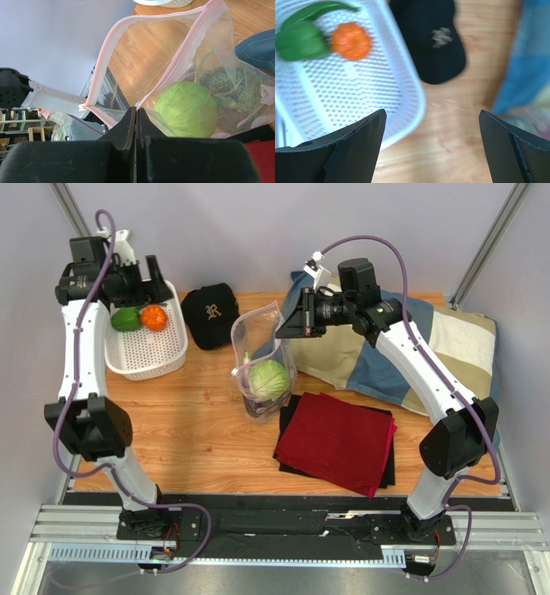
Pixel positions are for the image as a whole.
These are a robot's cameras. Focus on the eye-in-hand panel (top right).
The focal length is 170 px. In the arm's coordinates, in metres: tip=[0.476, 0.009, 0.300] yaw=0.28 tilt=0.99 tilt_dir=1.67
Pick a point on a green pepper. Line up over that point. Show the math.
Green pepper: pixel (300, 40)
Spot straight below the gripper: (404, 110)
Gap right in the picture ≈ -0.200 m
Gap up in the picture ≈ 0.126 m
Picture right, in the arm's axes = (cos(yaw), sin(yaw)) = (cos(0.28), sin(0.28)) = (0.961, 0.276)
Picture up, in the arm's axes = (-sin(yaw), cos(yaw)) = (-0.276, 0.961)
Move = gap right × picture right + gap up × picture up = -0.200 × (0.961, 0.276) + 0.126 × (-0.276, 0.961) = (-0.227, 0.066) m
New position = tip + move = (0.476, 0.009) + (-0.227, 0.066) = (0.249, 0.075) m
Length of the move = √((-0.227)² + 0.066²) = 0.236 m
Already lined up (within 0.02 m)? 0.236 ≥ 0.02, so no
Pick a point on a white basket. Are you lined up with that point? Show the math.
White basket: pixel (356, 103)
Spot straight below the gripper: (404, 110)
Gap right in the picture ≈ -0.111 m
Gap up in the picture ≈ 0.014 m
Picture right, in the arm's axes = (cos(yaw), sin(yaw)) = (cos(0.28), sin(0.28)) = (0.961, 0.276)
Picture up, in the arm's axes = (-sin(yaw), cos(yaw)) = (-0.276, 0.961)
Move = gap right × picture right + gap up × picture up = -0.111 × (0.961, 0.276) + 0.014 × (-0.276, 0.961) = (-0.111, -0.017) m
New position = tip + move = (0.476, 0.009) + (-0.111, -0.017) = (0.365, -0.008) m
Length of the move = √((-0.111)² + (-0.017)²) = 0.112 m
Lined up (within 0.02 m)? 0.112 ≥ 0.02, so no
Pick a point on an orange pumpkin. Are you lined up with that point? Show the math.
Orange pumpkin: pixel (351, 40)
Spot straight below the gripper: (404, 110)
Gap right in the picture ≈ -0.116 m
Gap up in the picture ≈ 0.139 m
Picture right, in the arm's axes = (cos(yaw), sin(yaw)) = (cos(0.28), sin(0.28)) = (0.961, 0.276)
Picture up, in the arm's axes = (-sin(yaw), cos(yaw)) = (-0.276, 0.961)
Move = gap right × picture right + gap up × picture up = -0.116 × (0.961, 0.276) + 0.139 × (-0.276, 0.961) = (-0.150, 0.102) m
New position = tip + move = (0.476, 0.009) + (-0.150, 0.102) = (0.326, 0.111) m
Length of the move = √((-0.150)² + 0.102²) = 0.181 m
Lined up (within 0.02 m)? 0.181 ≥ 0.02, so no
